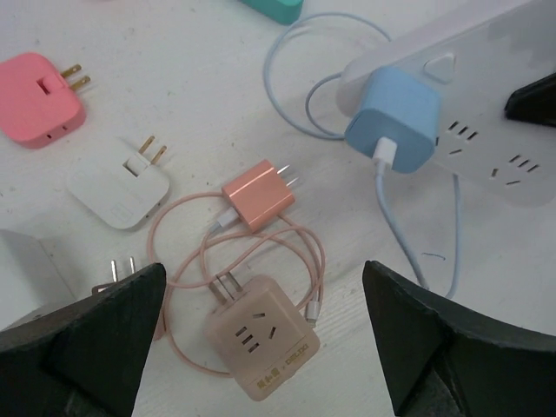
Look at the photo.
**Question:** To slide the small white charger near (120, 186) to the horizontal centre of the photo, which way should it move, right or left?
**Answer:** right

**Question:** If rows were numbered upward starting from the bottom edge, which of the pink charger near (41, 108) or the small white charger near (120, 186) would be in a higher-numbered row?
**Answer:** the pink charger

**Question:** Would pulling the small white charger near (120, 186) to the left bring it closer to the centre of the photo?
**Answer:** no

**Question:** If a hook dragged the pink charger near (41, 108) horizontally until it reached the nearer side edge of the picture, would it move left or right?
**Answer:** left

**Question:** Panning which way, left or right, would carry the pink charger near (41, 108) out of view before it ever reaches the centre?
**Answer:** right

